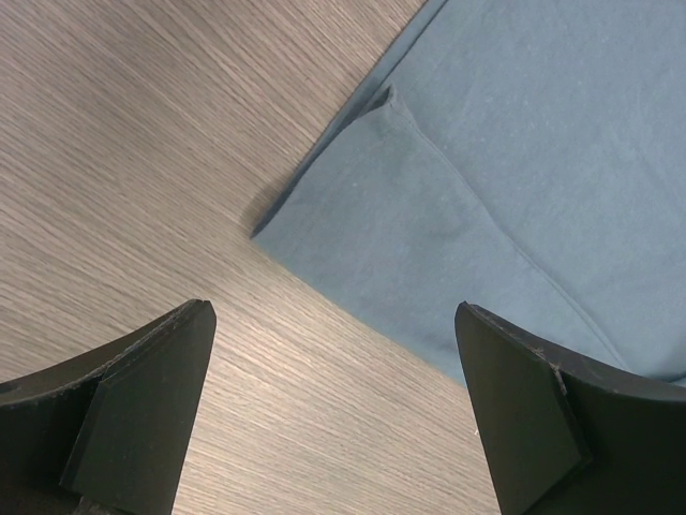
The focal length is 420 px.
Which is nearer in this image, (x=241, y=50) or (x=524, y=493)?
(x=524, y=493)

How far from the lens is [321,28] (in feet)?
0.785

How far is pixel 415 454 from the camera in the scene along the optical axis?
31.9 centimetres

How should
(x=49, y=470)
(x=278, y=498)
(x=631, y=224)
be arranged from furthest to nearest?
(x=631, y=224)
(x=278, y=498)
(x=49, y=470)

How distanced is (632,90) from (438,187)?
0.199 metres

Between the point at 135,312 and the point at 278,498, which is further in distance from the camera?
the point at 278,498

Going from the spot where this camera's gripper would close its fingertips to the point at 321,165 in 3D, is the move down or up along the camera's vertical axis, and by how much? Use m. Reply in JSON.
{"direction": "up", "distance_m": 0.074}

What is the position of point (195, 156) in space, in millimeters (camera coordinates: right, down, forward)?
(-80, -56, 226)

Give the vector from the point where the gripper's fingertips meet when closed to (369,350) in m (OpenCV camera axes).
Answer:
(0.021, 0.044, 0.139)

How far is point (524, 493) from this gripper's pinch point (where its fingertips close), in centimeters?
7.8

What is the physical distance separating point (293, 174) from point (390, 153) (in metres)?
0.065

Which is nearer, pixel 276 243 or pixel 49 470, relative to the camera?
pixel 49 470

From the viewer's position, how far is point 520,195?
1.028 feet

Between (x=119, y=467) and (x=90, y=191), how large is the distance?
16.8cm

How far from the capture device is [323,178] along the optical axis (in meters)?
0.254

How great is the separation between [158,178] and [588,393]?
21.5 centimetres

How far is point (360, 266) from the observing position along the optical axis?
27.3 centimetres

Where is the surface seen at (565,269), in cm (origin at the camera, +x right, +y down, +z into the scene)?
(18.2, 0.8, 34.3)

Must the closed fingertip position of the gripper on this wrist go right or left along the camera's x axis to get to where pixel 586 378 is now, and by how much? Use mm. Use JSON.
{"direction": "right", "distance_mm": 50}

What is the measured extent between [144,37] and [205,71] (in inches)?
1.25

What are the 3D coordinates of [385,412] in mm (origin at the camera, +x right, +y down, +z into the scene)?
(30, 110, 302)

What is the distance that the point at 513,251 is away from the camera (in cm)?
31.9

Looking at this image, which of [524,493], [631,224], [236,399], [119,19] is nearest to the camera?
[524,493]

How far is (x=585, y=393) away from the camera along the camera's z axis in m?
0.073

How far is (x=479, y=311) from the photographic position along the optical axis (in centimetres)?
13.2

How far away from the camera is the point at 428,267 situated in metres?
0.293

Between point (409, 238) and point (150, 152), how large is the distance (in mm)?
165
